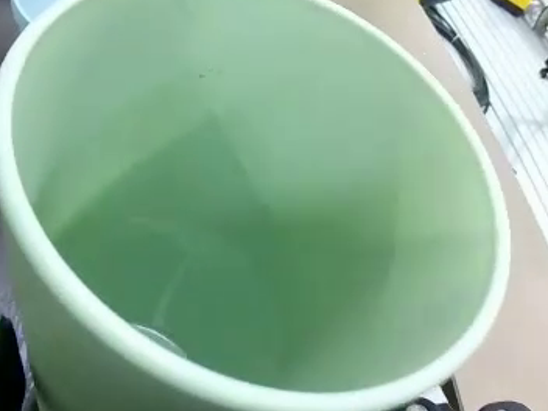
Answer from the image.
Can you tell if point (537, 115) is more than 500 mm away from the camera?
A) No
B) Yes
B
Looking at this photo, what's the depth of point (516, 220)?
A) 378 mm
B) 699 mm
A
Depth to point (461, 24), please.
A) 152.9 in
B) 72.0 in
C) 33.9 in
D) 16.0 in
C
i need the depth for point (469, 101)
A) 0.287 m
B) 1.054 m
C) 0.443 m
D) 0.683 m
C
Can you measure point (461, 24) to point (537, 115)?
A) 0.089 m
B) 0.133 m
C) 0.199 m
C
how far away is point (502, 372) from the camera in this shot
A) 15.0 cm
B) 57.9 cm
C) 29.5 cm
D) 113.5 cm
C
